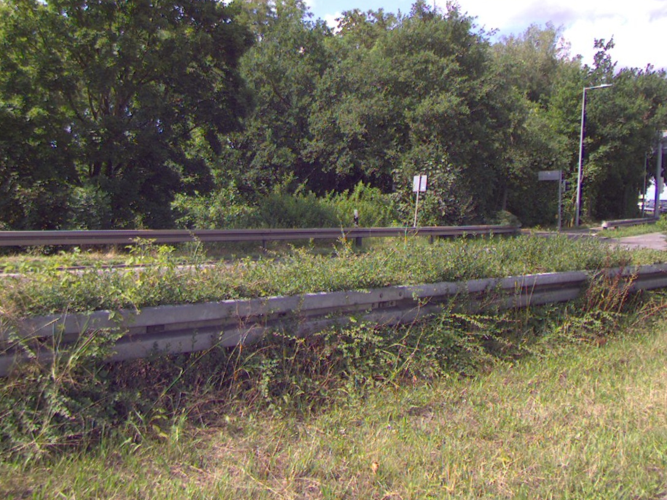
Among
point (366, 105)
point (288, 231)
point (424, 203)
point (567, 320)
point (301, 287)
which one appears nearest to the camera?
point (301, 287)

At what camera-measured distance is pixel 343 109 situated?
28.0 metres

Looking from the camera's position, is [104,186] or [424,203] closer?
[104,186]

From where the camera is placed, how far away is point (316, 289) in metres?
4.47

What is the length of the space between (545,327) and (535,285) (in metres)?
0.61

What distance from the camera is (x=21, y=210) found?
46.6 ft

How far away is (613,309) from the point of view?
24.9 ft

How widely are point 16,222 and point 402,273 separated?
13589 mm

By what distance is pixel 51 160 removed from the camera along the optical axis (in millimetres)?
15612

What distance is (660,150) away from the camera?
56539 millimetres

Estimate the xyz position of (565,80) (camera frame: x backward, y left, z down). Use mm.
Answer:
(-43488, -15570, -11192)

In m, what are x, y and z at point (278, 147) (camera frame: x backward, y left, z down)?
(-29.63, 2.75, -4.86)

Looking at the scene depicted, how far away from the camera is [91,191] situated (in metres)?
15.1

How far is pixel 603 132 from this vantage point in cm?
4233

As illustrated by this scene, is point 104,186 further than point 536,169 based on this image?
No

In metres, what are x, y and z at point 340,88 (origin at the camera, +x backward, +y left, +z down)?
(-29.02, -0.30, -7.43)

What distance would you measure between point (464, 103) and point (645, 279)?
2162cm

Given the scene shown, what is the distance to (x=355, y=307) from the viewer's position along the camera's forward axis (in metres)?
4.78

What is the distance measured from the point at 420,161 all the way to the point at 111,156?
13.3 meters

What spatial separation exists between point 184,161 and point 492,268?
15061 mm

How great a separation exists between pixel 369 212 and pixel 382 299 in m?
18.7

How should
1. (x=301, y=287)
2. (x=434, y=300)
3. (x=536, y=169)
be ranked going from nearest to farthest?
(x=301, y=287)
(x=434, y=300)
(x=536, y=169)
